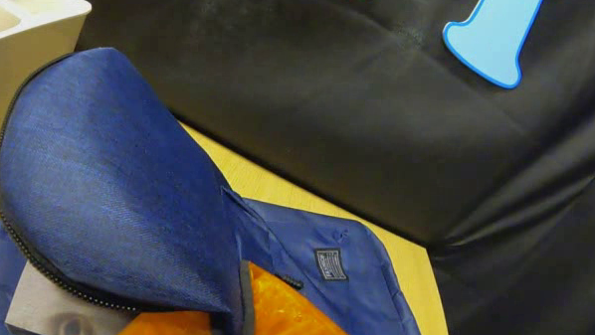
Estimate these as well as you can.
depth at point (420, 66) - 41 cm
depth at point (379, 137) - 47 cm
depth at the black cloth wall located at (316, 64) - 42 cm
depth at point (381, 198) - 53 cm
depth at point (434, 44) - 39 cm
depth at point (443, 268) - 62 cm
